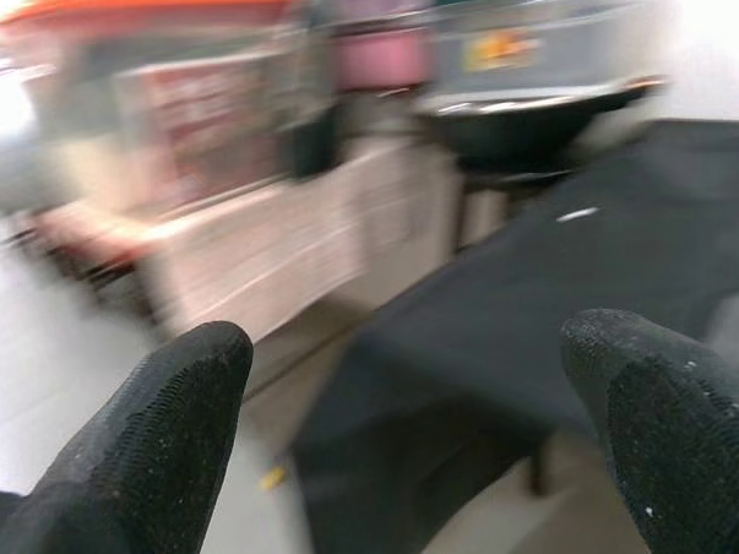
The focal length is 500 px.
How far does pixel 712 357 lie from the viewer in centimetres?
7.2

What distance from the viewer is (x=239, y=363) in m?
0.093

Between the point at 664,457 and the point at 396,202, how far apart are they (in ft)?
2.965

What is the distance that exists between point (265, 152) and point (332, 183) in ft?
0.429

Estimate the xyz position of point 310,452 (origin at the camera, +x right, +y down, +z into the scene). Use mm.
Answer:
(-44, 131, 374)

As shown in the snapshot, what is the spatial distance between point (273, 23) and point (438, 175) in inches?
13.89

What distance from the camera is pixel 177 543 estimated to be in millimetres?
68

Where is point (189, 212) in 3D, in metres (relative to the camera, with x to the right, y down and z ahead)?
(-0.229, -0.082, 0.635)

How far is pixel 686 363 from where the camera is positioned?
0.071 m

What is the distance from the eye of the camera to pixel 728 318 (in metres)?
0.343

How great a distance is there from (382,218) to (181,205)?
40.5 centimetres

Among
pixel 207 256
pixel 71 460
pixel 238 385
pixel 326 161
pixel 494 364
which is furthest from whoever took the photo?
pixel 326 161

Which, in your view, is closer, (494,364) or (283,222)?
(494,364)

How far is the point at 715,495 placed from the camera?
61 millimetres

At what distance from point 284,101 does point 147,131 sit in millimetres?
228

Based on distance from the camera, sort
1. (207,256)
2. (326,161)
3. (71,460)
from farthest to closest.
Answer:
(326,161) > (207,256) > (71,460)

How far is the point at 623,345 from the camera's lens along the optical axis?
0.266 feet

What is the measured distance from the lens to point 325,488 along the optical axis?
1.266 ft

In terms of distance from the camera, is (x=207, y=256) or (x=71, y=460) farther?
(x=207, y=256)

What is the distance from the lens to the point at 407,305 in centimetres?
37.9

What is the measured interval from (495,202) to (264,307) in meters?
0.404

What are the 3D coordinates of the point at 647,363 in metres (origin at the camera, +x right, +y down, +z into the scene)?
(0.042, 0.013, 0.074)
